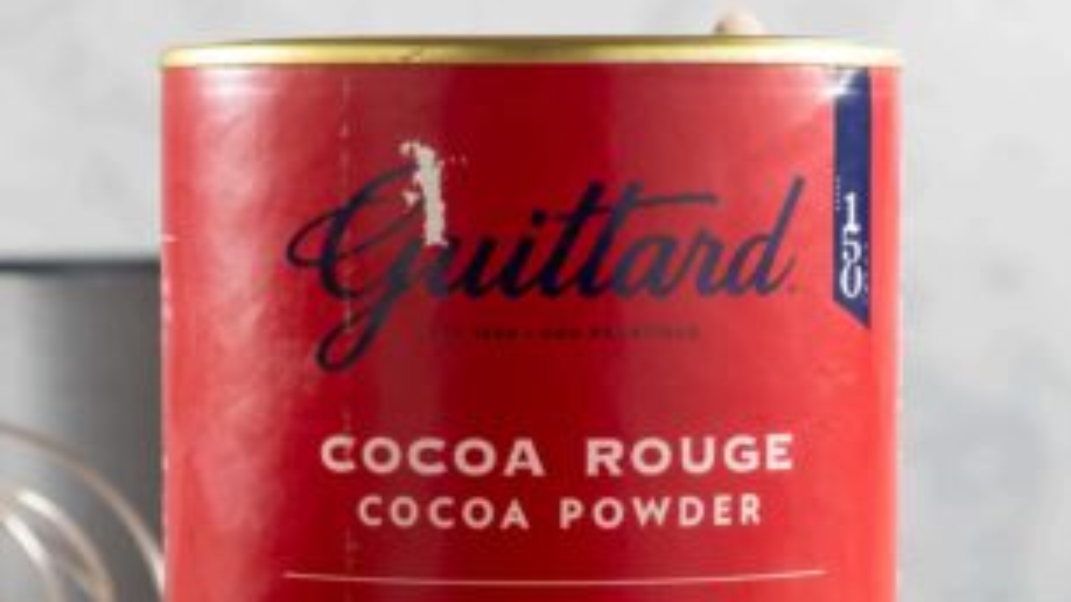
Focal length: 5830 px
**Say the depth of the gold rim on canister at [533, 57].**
~0.571 m

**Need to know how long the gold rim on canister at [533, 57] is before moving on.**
~0.072 m

